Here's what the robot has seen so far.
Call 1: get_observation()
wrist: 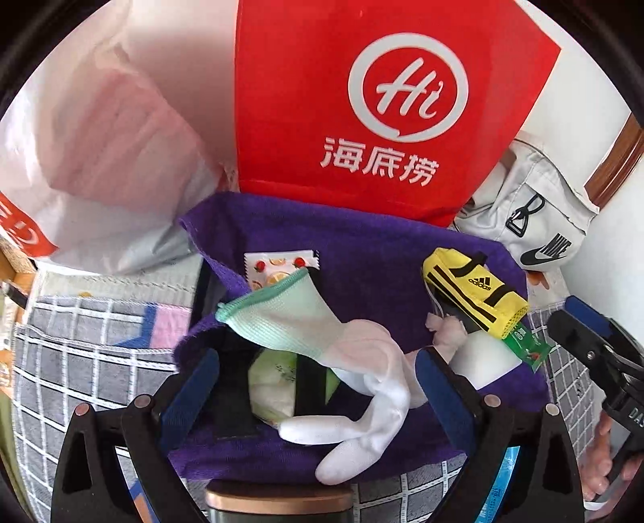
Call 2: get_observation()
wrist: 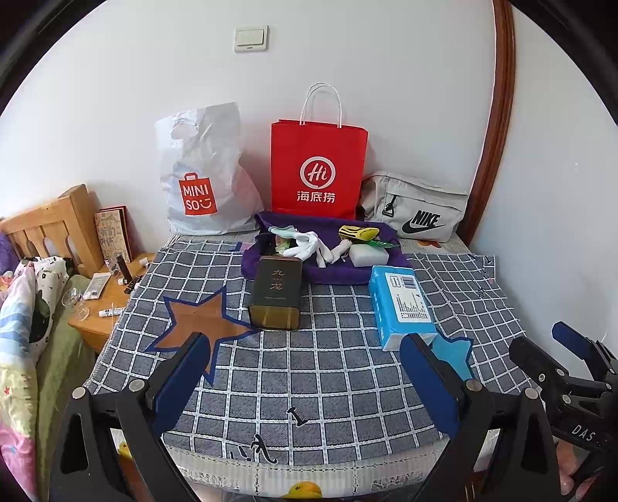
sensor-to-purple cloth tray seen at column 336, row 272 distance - 459 millimeters.
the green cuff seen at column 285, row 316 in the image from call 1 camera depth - 140 millimeters.
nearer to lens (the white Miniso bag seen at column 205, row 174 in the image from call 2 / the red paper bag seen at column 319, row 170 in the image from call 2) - The white Miniso bag.
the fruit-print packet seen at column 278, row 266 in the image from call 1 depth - 202 millimeters.
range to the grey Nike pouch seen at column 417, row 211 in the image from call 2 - 591 millimeters.
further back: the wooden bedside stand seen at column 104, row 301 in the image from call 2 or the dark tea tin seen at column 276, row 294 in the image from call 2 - The wooden bedside stand.
